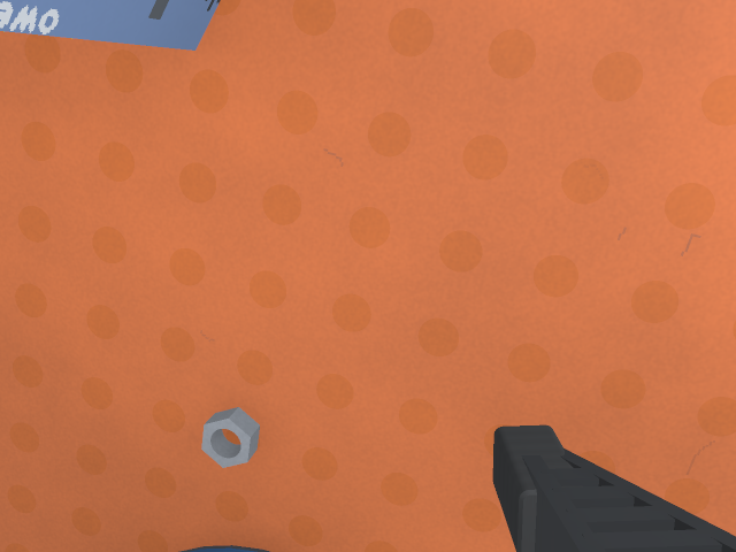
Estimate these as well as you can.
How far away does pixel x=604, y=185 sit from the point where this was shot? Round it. ~11 cm.
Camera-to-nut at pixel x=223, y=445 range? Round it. ~13 cm.
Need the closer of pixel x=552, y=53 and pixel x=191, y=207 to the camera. Pixel x=552, y=53.
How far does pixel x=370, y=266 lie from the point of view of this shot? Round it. ~12 cm.
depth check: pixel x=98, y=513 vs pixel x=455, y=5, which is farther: Pixel x=98, y=513.
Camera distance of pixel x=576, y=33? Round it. ~10 cm.
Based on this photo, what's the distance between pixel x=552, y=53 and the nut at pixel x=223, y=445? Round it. ~9 cm.
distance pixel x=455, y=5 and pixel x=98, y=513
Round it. ~13 cm.
